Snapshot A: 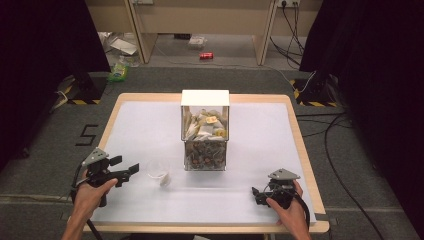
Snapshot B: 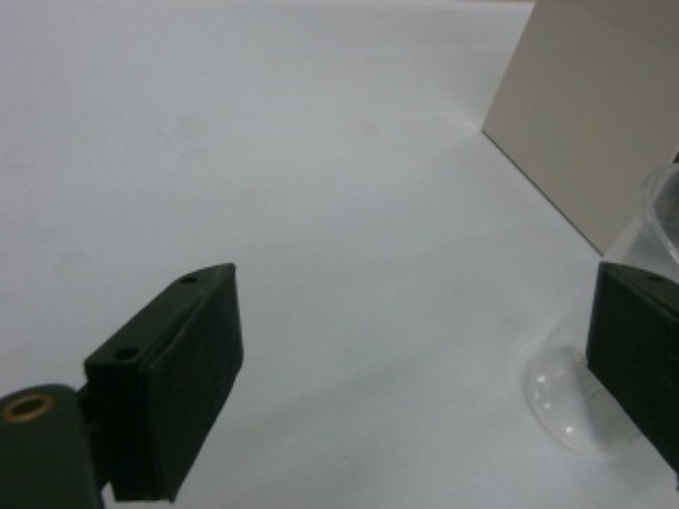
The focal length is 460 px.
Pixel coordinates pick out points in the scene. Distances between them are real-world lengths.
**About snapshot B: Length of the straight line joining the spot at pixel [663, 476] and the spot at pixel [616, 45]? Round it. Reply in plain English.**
A string stretched from the spot at pixel [663, 476] to the spot at pixel [616, 45] would measure 19 cm.

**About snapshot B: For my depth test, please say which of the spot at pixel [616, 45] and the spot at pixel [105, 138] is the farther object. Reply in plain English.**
Of the spot at pixel [616, 45] and the spot at pixel [105, 138], the more remote from the camera is the spot at pixel [105, 138].

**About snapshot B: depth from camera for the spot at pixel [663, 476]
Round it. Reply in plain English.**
The distance from the camera to the spot at pixel [663, 476] comes out to 16 cm.

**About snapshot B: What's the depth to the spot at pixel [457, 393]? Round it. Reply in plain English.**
Measured from the camera, the spot at pixel [457, 393] is 18 cm away.

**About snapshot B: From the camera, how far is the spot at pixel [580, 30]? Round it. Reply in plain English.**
The picture puts the spot at pixel [580, 30] at a depth of 22 cm.

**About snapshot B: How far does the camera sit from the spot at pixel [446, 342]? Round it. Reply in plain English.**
From the look of it, the spot at pixel [446, 342] is 19 cm from the camera.

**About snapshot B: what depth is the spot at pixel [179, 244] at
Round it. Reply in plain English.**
Relative to the camera, the spot at pixel [179, 244] sits at a depth of 20 cm.

